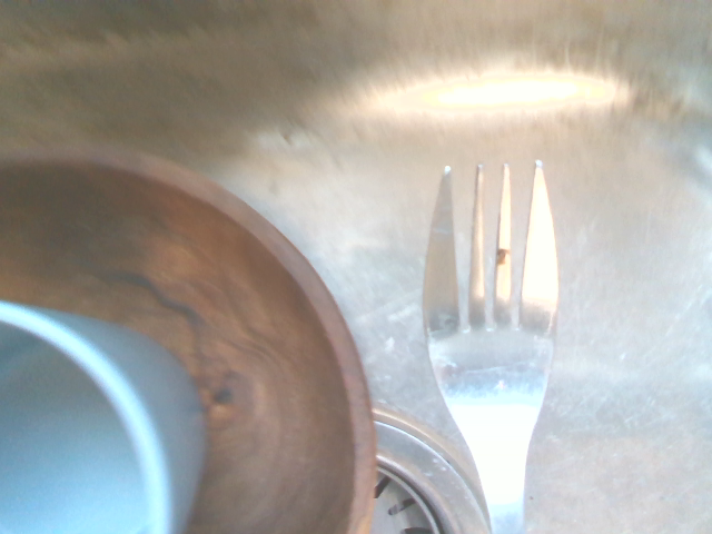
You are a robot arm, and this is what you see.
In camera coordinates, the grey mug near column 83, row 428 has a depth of 0.211 metres.
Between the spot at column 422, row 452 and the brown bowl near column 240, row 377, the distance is 0.066 metres.
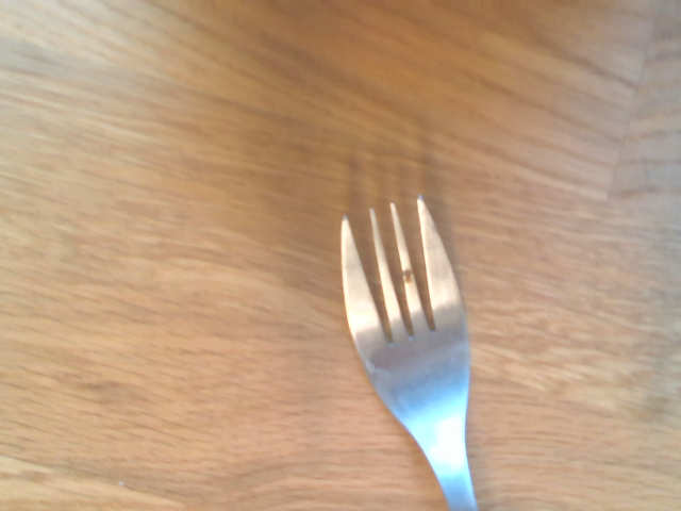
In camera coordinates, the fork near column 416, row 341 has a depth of 0.172 metres.
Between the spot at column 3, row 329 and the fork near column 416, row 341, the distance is 0.107 metres.
